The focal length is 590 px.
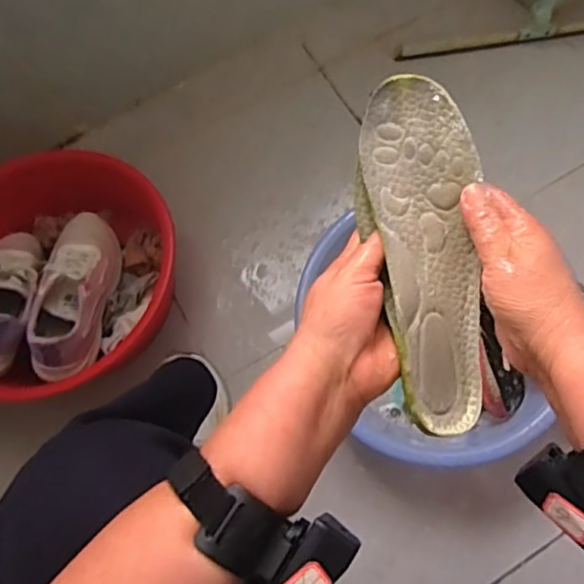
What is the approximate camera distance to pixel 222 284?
36.37 inches

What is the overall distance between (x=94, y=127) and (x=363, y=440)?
0.684 metres

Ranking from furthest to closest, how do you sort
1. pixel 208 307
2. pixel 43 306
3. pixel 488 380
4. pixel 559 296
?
pixel 208 307
pixel 43 306
pixel 488 380
pixel 559 296

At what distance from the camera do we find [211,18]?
0.946 m

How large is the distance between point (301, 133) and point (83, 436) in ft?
2.224

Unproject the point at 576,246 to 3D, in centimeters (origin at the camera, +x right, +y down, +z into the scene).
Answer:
(42.1, -6.8, 83.6)

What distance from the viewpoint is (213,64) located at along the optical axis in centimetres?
100.8

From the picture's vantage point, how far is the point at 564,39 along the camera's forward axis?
3.196 ft

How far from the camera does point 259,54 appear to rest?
1.010 meters

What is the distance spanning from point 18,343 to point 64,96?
0.412 metres

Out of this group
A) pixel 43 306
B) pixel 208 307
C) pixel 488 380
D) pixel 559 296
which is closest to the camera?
pixel 559 296

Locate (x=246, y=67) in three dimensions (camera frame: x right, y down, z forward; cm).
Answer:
(-7.8, -39.4, 101.8)

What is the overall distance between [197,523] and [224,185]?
714 millimetres

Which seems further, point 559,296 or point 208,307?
point 208,307

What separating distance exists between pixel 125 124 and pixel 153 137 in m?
0.054

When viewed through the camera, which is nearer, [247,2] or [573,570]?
[573,570]

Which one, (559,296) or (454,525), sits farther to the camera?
(454,525)

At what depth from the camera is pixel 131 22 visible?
0.906m

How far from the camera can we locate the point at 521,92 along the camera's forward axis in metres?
0.947

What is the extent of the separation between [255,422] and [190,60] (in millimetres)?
810

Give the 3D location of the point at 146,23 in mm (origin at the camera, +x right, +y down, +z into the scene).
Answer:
(-224, -420, 918)

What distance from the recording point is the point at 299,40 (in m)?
1.020

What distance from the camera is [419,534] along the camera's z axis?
77.8 cm
